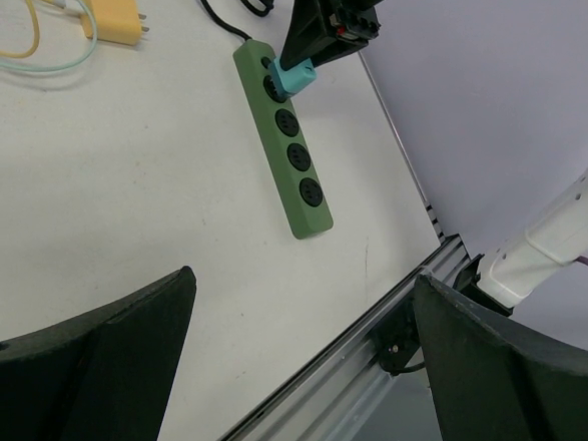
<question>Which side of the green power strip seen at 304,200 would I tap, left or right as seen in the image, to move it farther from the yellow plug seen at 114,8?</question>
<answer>Left.</answer>
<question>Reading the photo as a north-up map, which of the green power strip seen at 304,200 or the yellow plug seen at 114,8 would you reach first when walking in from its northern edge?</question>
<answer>The yellow plug.</answer>
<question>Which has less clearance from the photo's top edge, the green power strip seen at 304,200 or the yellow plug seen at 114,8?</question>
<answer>The yellow plug.</answer>
